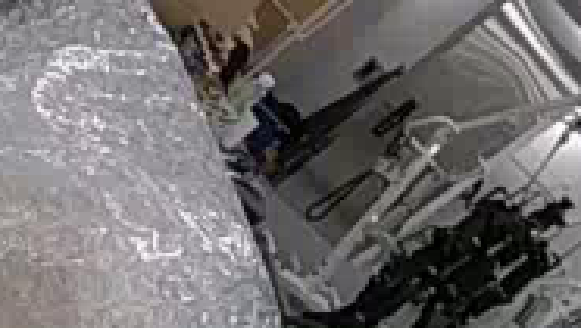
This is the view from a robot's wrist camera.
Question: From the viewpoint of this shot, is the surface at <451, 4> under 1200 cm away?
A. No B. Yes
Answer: B. Yes

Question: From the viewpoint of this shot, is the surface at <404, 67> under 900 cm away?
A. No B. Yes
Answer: B. Yes

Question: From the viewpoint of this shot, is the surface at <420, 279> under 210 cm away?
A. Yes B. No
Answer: B. No

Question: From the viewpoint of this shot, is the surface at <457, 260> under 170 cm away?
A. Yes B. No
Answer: B. No

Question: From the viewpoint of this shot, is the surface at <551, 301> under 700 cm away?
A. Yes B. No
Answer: A. Yes

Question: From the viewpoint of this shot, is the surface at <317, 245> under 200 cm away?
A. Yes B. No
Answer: B. No

